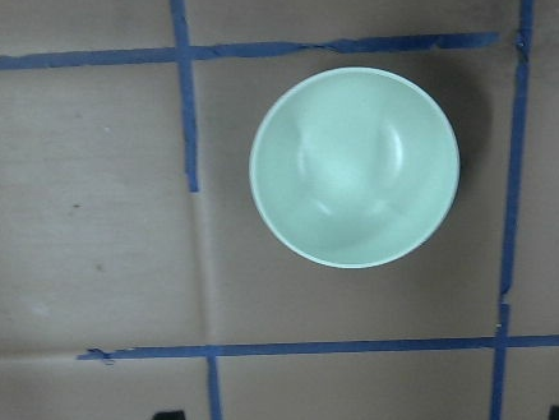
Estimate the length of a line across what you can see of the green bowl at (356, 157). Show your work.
Physical size ~ 13.5 cm
Opposite edges: (250, 167), (458, 167)
Size in pixels = 458 - 250 = 208 px
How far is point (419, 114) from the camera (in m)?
0.392
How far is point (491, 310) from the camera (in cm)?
47.1
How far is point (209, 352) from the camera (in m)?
0.486
